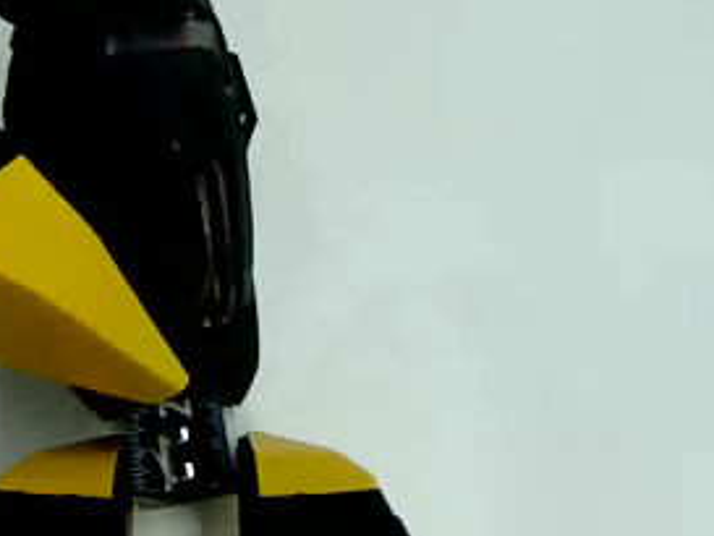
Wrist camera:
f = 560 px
Find the depth of the spot at (393,137). (Unit: mm) No need to be exact. 201 millimetres
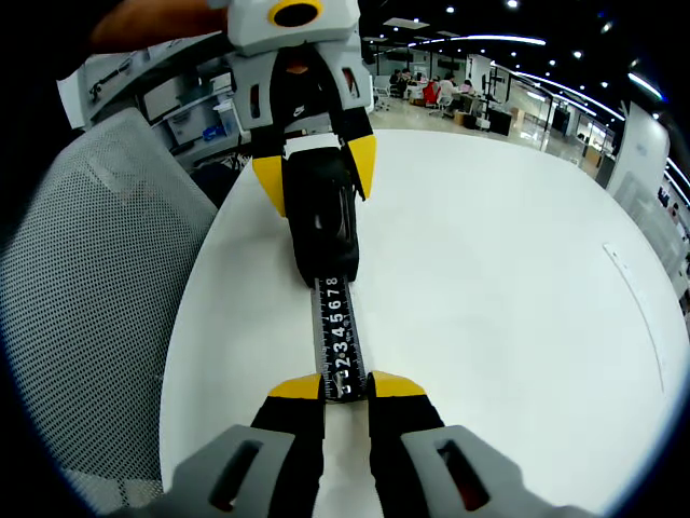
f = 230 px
Find the depth of the spot at (363,219). (Unit: mm) No need to be exact. 228 millimetres
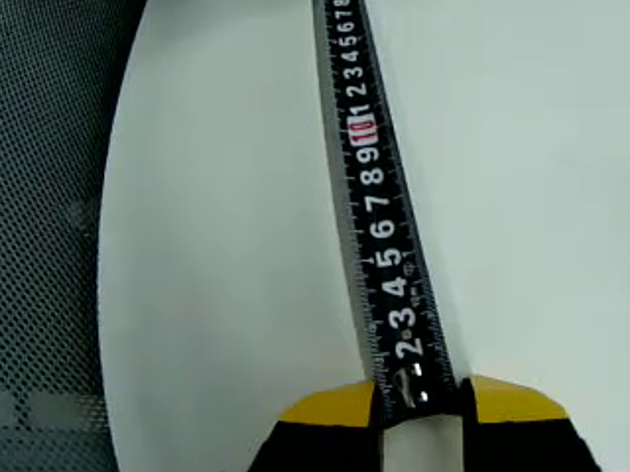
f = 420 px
Find the depth of the spot at (264,132). (Unit: mm) No need to be exact. 181 millimetres
